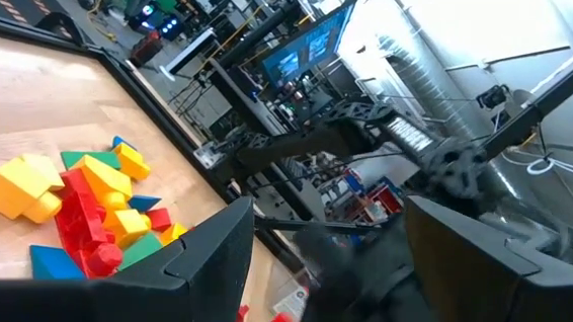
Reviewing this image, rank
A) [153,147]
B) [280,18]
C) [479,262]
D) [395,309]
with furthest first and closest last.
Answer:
1. [280,18]
2. [153,147]
3. [395,309]
4. [479,262]

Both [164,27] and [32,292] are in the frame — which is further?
[164,27]

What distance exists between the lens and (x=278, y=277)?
0.729 meters

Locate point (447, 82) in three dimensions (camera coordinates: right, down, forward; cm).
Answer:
(237.2, -115.2, 471.7)

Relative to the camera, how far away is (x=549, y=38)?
281.7 centimetres

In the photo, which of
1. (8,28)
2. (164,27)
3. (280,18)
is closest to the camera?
(8,28)

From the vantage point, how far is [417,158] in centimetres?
36.5

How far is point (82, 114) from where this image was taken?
1.695 feet

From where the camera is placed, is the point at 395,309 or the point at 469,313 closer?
the point at 469,313

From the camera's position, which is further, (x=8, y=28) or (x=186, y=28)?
(x=186, y=28)

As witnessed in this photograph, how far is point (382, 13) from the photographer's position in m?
4.603

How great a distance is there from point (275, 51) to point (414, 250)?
1325mm

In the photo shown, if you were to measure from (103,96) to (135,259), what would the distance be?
395mm

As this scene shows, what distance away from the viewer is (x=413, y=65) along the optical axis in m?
4.754

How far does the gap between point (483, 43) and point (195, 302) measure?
442.6cm

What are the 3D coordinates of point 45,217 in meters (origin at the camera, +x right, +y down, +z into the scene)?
(-0.226, 0.053, 0.310)

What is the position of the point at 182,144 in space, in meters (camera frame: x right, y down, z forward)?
(-0.239, -0.039, 0.764)

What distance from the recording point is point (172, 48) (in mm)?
4603

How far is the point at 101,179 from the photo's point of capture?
0.389m

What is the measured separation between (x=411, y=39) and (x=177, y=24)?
3.307 m

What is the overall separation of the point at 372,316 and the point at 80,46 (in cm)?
70.2

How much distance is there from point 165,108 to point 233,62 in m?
0.619

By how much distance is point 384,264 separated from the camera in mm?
283
